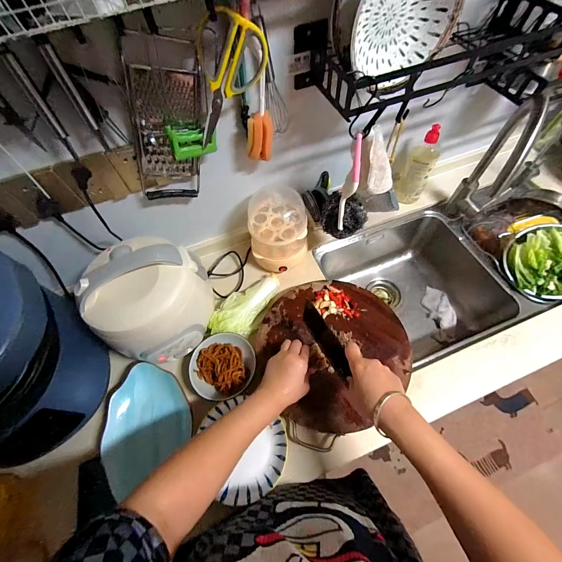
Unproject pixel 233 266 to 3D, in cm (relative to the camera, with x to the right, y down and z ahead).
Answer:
(-13.1, -4.0, 75.0)

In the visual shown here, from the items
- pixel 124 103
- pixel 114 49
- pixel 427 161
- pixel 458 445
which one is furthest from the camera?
pixel 458 445

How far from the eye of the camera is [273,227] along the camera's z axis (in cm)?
64.6

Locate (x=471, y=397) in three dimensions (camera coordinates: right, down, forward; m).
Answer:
(0.403, 0.247, 0.576)

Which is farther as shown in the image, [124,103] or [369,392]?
[124,103]

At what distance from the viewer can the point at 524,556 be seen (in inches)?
9.73

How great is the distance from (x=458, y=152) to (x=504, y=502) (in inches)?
36.93

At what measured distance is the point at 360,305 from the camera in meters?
0.62

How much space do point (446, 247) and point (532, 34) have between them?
508 mm

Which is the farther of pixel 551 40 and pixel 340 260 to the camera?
pixel 340 260

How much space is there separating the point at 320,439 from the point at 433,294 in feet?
1.97

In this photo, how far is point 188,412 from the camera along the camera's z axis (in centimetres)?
53.0

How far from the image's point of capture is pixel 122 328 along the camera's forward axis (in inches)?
19.01

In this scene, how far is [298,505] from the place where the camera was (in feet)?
1.30

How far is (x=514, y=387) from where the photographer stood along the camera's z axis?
4.102ft

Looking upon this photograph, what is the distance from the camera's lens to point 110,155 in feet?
1.56

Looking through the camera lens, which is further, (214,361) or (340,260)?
(340,260)

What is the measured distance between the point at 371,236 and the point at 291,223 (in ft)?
0.96

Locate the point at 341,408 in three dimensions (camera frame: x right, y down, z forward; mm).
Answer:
(115, 240, 513)

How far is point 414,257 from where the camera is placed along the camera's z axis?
935mm

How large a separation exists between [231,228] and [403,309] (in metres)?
0.60

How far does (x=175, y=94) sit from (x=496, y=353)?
2.663ft

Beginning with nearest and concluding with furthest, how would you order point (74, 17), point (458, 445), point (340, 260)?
point (74, 17), point (340, 260), point (458, 445)
